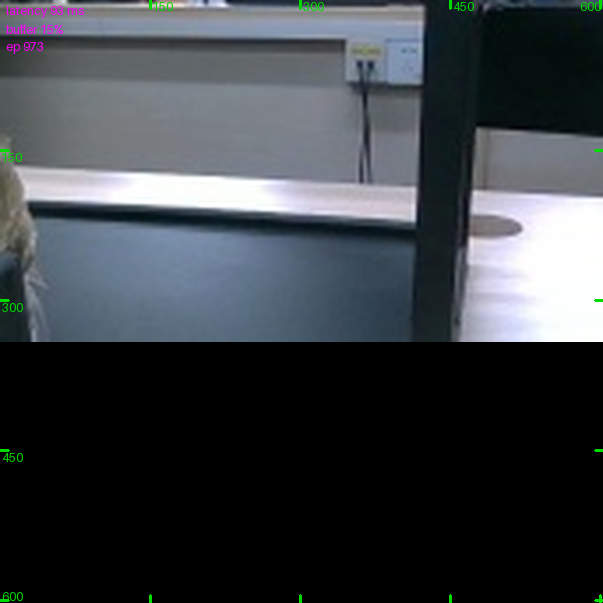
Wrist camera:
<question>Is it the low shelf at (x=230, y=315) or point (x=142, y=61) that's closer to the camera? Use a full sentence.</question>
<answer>Of the low shelf at (x=230, y=315) and point (x=142, y=61), the lower depth value goes to the low shelf at (x=230, y=315).</answer>
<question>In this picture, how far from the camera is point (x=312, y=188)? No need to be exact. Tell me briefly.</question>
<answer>Point (x=312, y=188) is at a depth of 0.6 metres.</answer>
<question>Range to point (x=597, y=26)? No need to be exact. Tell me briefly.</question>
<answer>Point (x=597, y=26) appears at a camera distance of 1.0 metres.</answer>
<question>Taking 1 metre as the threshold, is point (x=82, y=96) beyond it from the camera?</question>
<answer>Yes</answer>
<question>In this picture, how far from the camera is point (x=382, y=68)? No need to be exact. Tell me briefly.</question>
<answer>The z-distance from the camera to point (x=382, y=68) is 1.7 metres.</answer>
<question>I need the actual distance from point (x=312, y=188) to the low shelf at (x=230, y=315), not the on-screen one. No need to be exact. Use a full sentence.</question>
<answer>distance from point (x=312, y=188) to the low shelf at (x=230, y=315) is roughly 0.3 metres</answer>
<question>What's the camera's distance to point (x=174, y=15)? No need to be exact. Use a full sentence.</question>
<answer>From where the picture was taken, point (x=174, y=15) is about 1.8 metres away.</answer>
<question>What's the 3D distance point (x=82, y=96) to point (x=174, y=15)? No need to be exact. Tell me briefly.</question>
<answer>Between point (x=82, y=96) and point (x=174, y=15), the distance is 0.3 metres.</answer>
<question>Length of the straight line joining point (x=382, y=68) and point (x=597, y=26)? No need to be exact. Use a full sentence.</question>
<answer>Measured point to point, point (x=382, y=68) and point (x=597, y=26) are 0.7 metres apart.</answer>
